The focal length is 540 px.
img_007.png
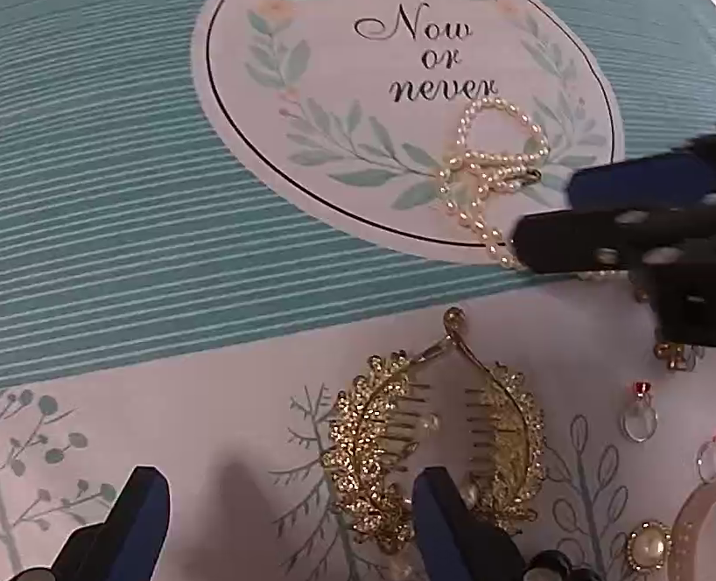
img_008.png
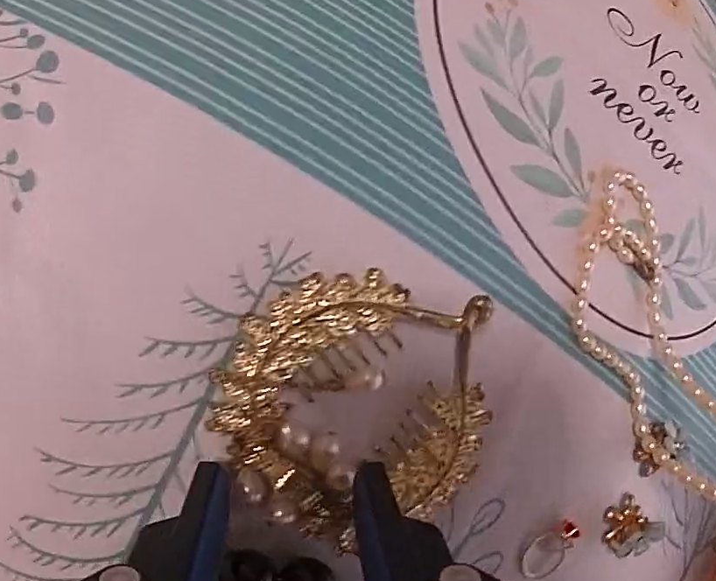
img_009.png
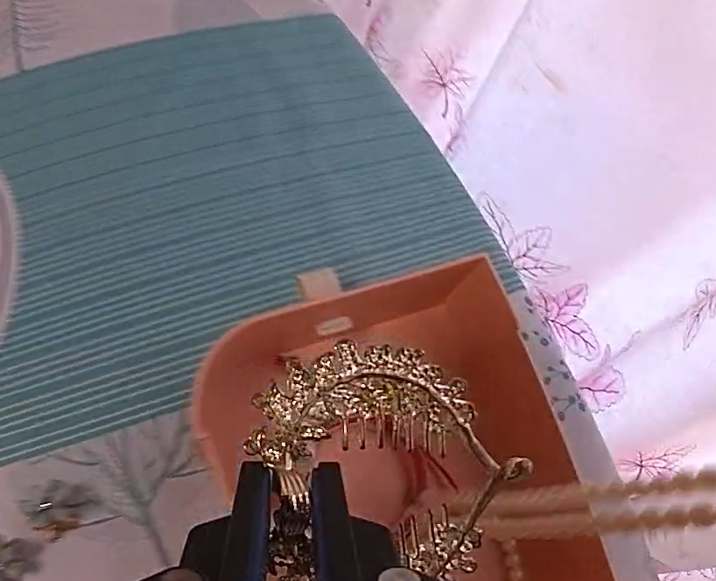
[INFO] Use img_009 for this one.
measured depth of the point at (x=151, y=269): 9 in.
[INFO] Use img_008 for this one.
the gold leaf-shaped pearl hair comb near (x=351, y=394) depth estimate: 5 in.
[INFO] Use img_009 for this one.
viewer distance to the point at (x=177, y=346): 9 in.
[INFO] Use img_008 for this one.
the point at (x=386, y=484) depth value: 4 in.
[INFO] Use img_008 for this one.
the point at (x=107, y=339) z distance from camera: 5 in.
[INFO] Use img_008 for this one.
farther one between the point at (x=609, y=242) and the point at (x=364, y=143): The point at (x=609, y=242).
